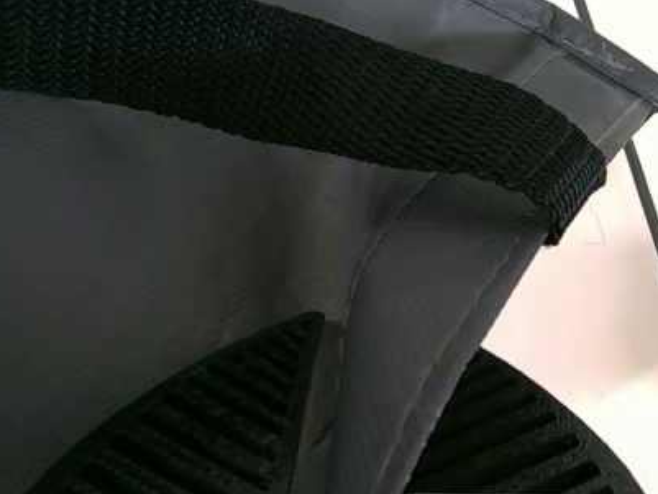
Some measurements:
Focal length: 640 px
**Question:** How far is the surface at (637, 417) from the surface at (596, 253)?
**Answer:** Looks like 4.9 inches.

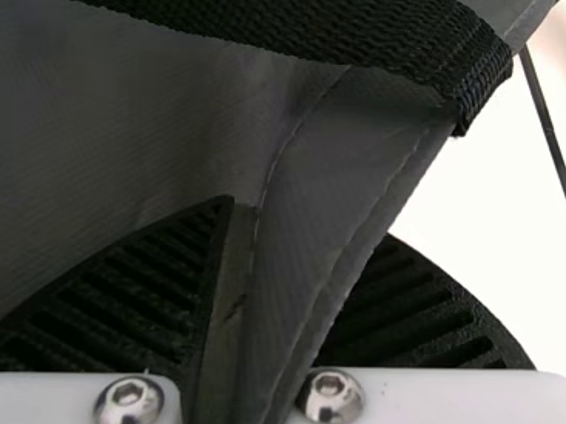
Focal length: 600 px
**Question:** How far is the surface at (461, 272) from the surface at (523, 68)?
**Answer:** Looks like 8.3 inches.

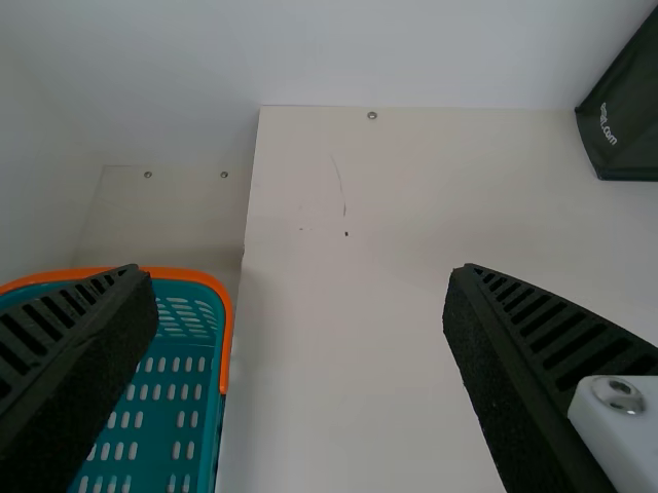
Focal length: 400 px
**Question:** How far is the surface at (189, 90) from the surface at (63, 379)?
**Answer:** Looks like 23.7 inches.

